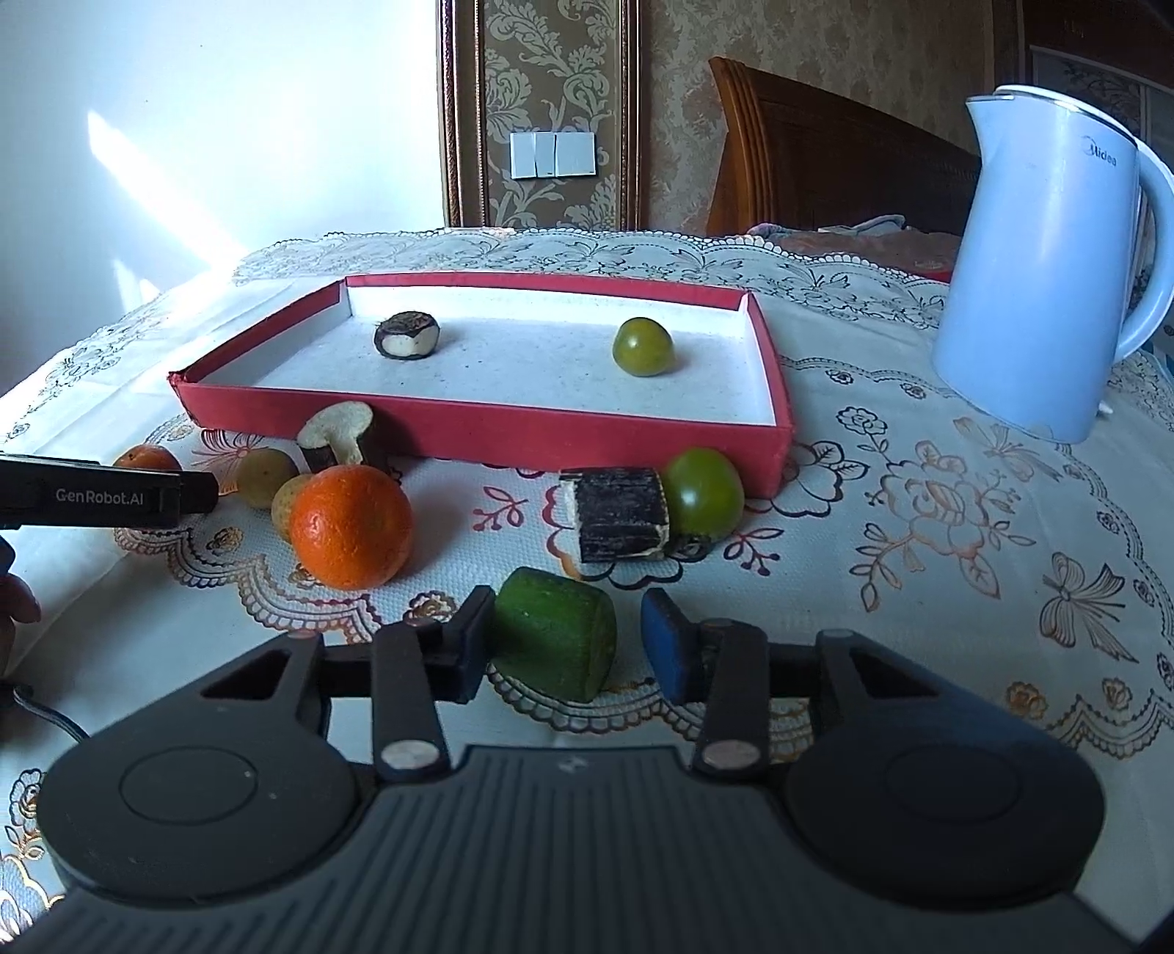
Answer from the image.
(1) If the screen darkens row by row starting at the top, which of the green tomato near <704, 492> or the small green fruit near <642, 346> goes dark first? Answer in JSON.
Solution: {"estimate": "the small green fruit"}
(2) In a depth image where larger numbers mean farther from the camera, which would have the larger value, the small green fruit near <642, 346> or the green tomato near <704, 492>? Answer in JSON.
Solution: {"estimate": "the small green fruit"}
